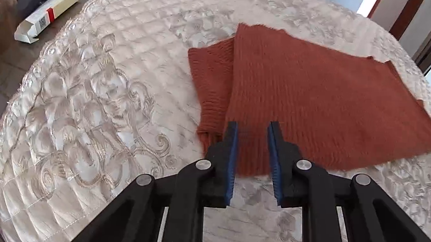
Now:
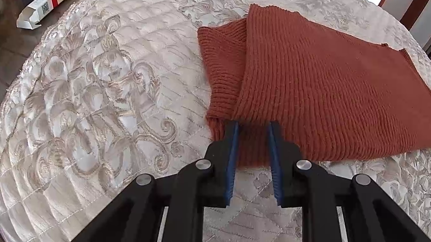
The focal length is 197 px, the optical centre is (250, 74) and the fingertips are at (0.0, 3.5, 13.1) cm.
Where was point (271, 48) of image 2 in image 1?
[257, 66]
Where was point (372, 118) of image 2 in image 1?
[355, 130]
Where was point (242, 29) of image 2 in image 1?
[229, 49]
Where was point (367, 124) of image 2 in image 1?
[349, 136]
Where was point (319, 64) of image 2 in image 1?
[303, 79]
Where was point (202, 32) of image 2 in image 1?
[192, 52]
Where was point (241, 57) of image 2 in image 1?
[228, 76]
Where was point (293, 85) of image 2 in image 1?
[278, 100]
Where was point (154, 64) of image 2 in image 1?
[148, 83]
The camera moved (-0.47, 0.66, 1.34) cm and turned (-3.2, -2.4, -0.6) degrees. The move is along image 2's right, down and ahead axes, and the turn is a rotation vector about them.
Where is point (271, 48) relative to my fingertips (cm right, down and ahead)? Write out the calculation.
Match in image 1: (257, 66)
Lens distortion: small
Without the rotation = (257, 66) rotated by (3.2, 2.4, 0.6) degrees = (265, 55)
Disparity in y = 55 - 48 = 7 px, too small to triangulate
Depth ≈ 17.0 cm
Right of the camera = (x - centre x) × depth / focal length = (271 - 250) × 17.0 / 197 = 1.8 cm
Down from the camera = (y - centre y) × depth / focal length = (48 - 74) × 17.0 / 197 = -2.2 cm
From the fingertips = (right, down, depth) - fingertips = (1.8, -2.2, 17.0) - (0.0, 3.5, 13.1) = (1.8, -5.7, 3.9) cm
If I closed now, would that point be between the fingertips? no
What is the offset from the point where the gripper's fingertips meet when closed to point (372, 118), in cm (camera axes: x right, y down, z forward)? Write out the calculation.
Match in image 1: (355, 130)
Lens distortion: too large to triangulate
Depth ≈ 14.5 cm
Right of the camera ≈ 10.7 cm
Down from the camera ≈ 3.8 cm
From the fingertips = (right, down, depth) - fingertips = (10.7, 3.8, 14.5) - (0.0, 3.5, 13.1) = (10.7, 0.3, 1.4) cm
If I closed now, would that point be between the fingertips? no
